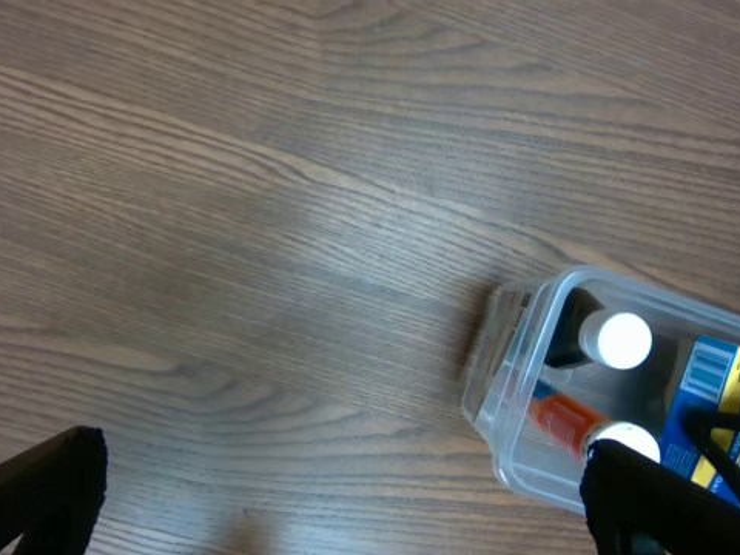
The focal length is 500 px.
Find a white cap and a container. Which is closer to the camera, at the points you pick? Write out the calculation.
White cap: at (615, 336), depth ≈ 25.8 cm
Container: at (629, 393), depth ≈ 38.2 cm
Depths: 25.8 < 38.2
Closer to the camera: white cap
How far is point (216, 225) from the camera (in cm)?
34.7
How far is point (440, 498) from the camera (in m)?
0.373
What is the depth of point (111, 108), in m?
0.336
